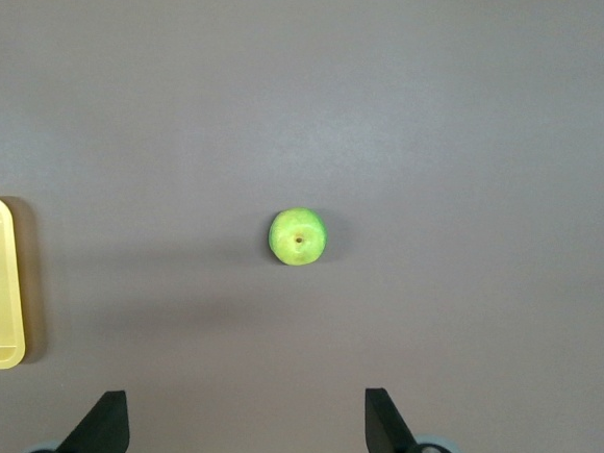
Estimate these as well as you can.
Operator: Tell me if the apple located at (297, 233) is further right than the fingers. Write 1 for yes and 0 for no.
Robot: 1
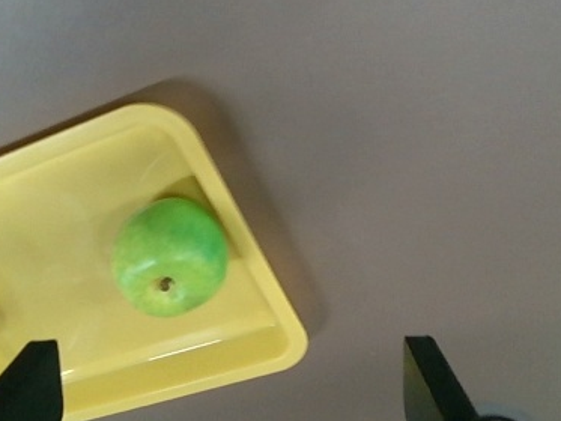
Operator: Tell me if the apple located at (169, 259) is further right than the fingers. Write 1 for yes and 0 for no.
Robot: 0
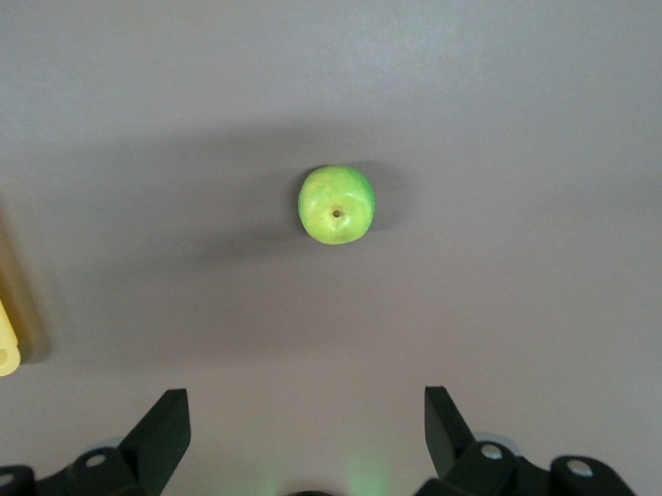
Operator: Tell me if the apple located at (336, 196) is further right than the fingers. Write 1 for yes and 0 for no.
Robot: 1
